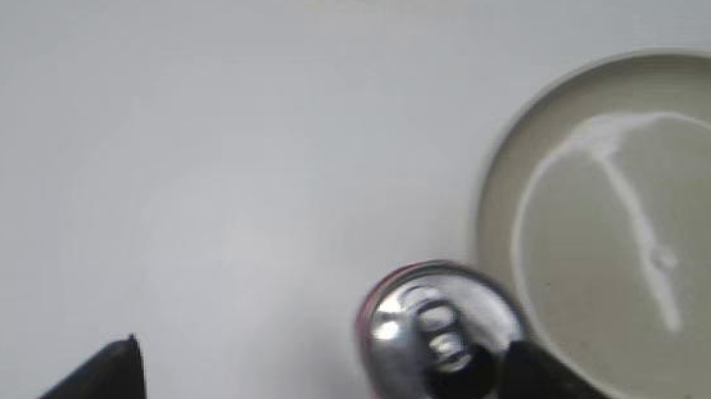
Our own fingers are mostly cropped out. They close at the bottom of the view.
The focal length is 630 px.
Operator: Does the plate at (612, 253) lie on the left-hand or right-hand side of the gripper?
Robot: Pretty sure it's right.
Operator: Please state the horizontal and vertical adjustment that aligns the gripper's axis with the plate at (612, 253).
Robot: It's 152 mm to the right and 58 mm down.
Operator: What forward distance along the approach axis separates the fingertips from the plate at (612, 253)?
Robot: Approx. 192 mm.
